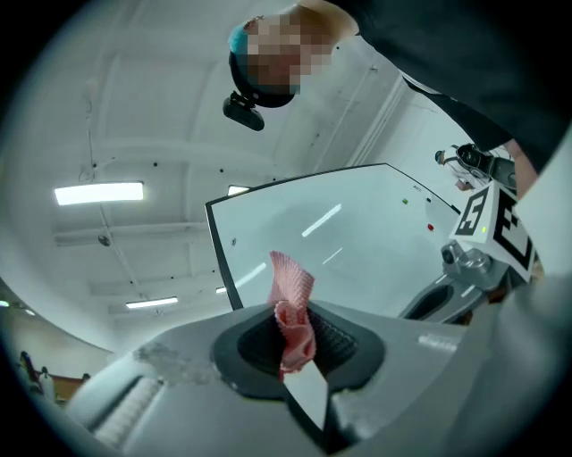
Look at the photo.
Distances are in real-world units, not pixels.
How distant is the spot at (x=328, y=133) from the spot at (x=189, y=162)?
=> 9.5 feet
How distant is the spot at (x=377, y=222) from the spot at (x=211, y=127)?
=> 7.9 feet
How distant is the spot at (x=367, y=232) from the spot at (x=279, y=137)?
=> 8.5 feet
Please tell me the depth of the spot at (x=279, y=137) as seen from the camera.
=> 7.3 feet
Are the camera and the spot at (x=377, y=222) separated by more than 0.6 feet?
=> yes
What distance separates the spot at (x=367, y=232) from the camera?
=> 1.2 feet
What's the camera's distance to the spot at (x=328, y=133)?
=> 8.6 feet
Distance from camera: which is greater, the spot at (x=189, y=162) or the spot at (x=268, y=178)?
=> the spot at (x=268, y=178)
